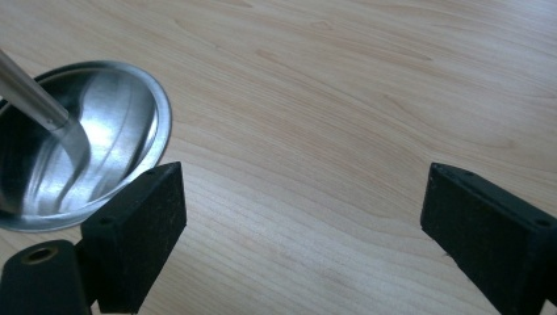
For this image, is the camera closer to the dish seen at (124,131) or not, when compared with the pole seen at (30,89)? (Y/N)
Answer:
N.
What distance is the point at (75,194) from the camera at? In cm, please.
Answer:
Roughly 19.1 cm.
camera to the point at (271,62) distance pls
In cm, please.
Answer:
About 24.7 cm.
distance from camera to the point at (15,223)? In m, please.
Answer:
Estimated at 0.180 m.
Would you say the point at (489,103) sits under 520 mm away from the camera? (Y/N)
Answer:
Y.
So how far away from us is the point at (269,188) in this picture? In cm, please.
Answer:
Somewhere near 19.3 cm.
